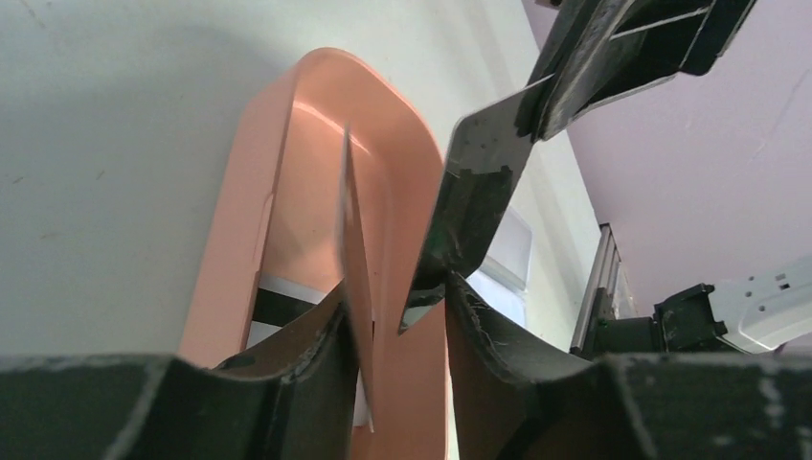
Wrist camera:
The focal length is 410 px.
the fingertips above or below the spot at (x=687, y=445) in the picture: above
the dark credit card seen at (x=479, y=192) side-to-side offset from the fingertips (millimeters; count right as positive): 22
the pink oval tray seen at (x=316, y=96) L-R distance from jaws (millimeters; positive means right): -42
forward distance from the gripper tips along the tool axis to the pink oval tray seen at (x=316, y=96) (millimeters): 94
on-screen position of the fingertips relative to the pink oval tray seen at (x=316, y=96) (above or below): below
